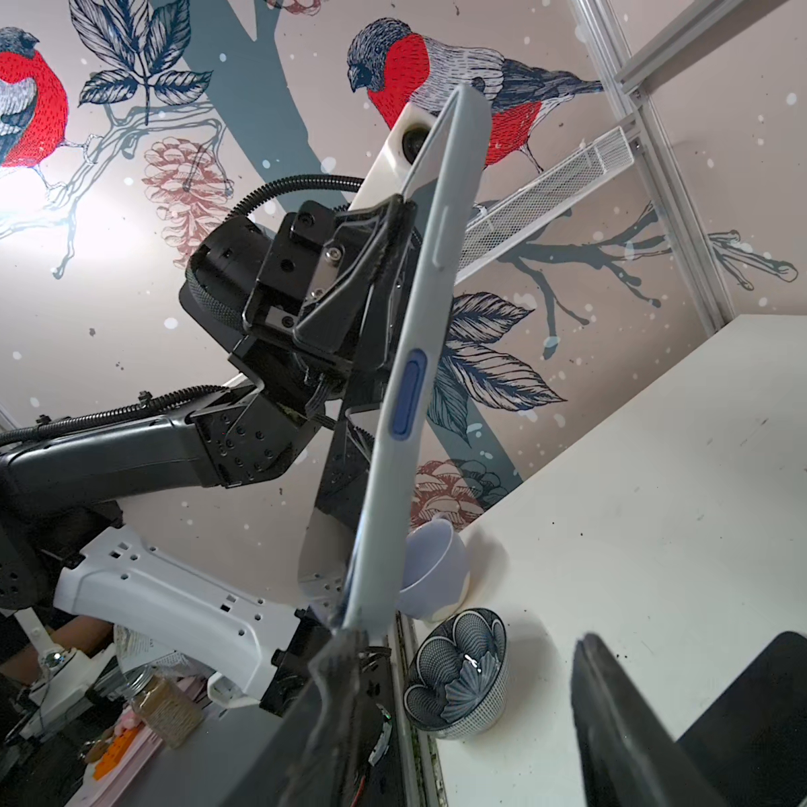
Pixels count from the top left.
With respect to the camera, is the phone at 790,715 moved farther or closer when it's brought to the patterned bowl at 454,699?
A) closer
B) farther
B)
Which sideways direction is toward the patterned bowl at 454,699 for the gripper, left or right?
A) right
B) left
B)
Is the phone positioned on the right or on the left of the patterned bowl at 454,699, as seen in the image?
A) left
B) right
B)
